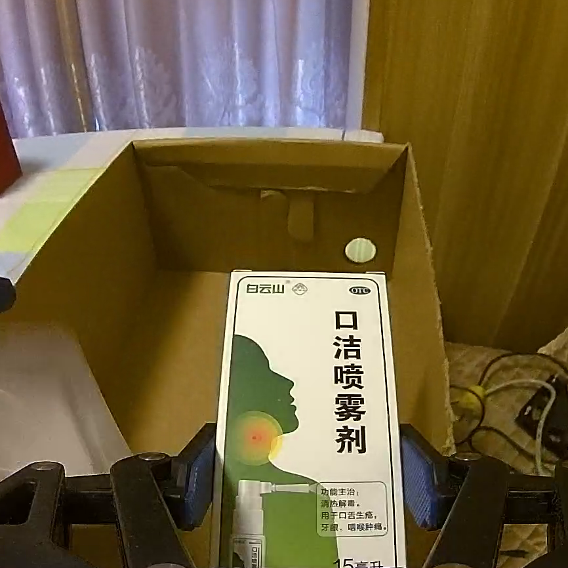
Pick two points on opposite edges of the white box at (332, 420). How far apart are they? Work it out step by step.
Real size ≈ 4.9 cm
Edge pixels: (218, 420), (397, 420)
Size in the image = 397 - 218 = 179 px
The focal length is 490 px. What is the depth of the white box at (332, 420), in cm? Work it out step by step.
Distance from the camera = focal length × real size / size in the image = 490 × 4.9 / 179 = 13.4 cm
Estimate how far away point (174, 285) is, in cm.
40.4
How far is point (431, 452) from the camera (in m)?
0.106
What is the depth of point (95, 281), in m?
0.305
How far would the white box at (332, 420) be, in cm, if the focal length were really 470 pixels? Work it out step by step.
Distance from the camera = focal length × real size / size in the image = 470 × 4.9 / 179 = 12.9 cm
